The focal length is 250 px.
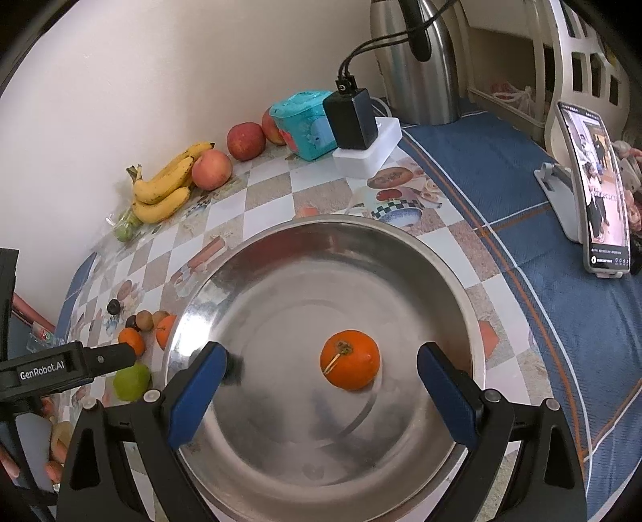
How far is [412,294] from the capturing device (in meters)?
0.164

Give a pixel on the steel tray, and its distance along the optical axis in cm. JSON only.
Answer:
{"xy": [401, 249], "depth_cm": 16.5}

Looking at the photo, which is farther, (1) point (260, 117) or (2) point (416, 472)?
(1) point (260, 117)

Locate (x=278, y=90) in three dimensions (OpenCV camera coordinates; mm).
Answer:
(-81, -362, 377)

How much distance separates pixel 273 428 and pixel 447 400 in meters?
0.128

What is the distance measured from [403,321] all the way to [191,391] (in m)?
0.138

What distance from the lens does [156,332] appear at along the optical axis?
19.7 cm

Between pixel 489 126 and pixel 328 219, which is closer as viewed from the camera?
pixel 328 219

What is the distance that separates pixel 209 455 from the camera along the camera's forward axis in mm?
135

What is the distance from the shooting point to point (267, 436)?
0.489 ft

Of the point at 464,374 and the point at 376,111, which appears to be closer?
the point at 464,374

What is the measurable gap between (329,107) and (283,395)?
0.270m

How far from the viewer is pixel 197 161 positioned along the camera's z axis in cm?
35.4

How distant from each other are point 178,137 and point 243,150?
19.1 centimetres

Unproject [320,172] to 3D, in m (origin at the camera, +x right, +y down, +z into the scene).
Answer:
(0.002, -0.135, 0.300)

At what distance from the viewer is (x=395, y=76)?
10.63 inches

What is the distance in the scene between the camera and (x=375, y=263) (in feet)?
0.610

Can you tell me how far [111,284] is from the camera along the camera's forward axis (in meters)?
0.363
